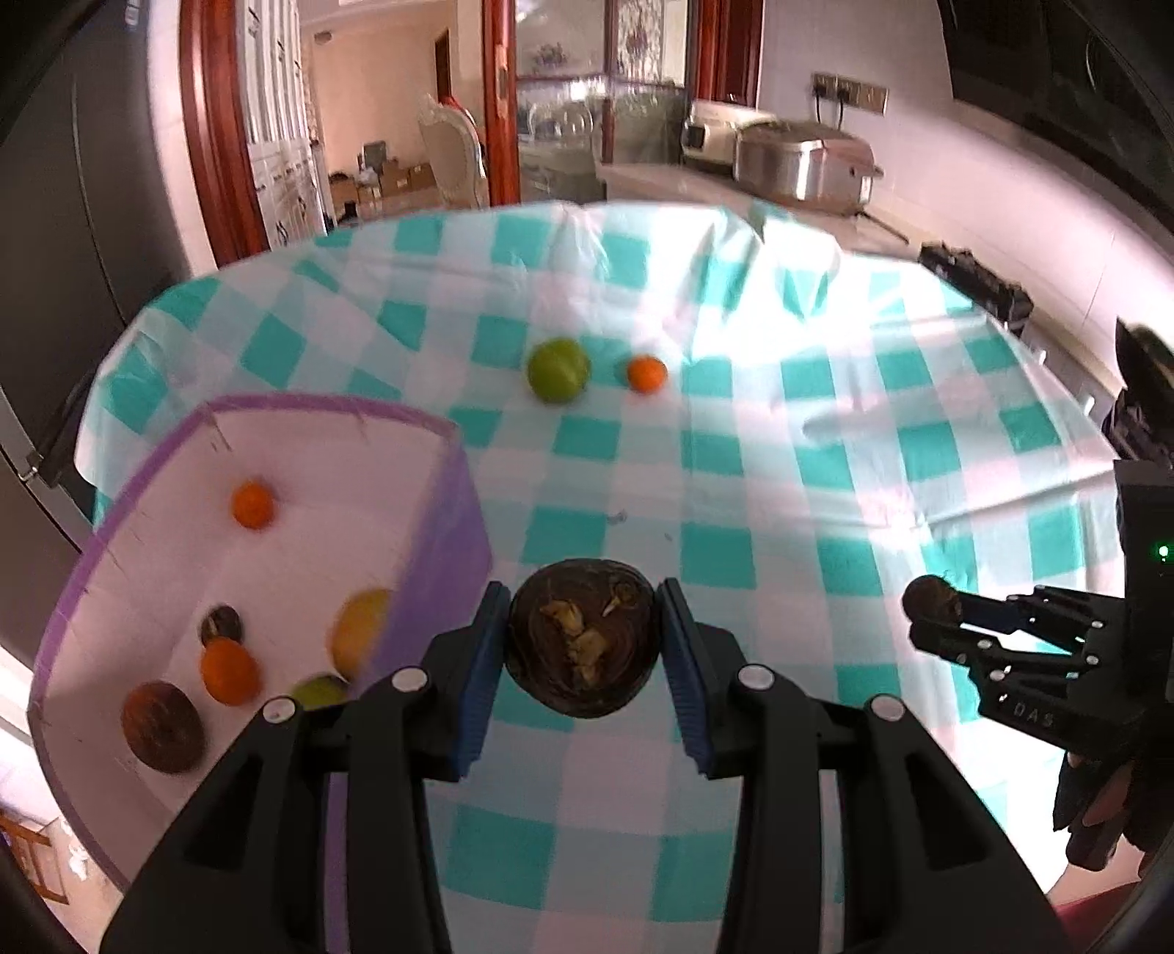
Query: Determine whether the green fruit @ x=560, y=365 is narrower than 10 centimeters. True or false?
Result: true
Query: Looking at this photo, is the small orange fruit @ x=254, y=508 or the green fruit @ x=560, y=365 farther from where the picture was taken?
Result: the green fruit
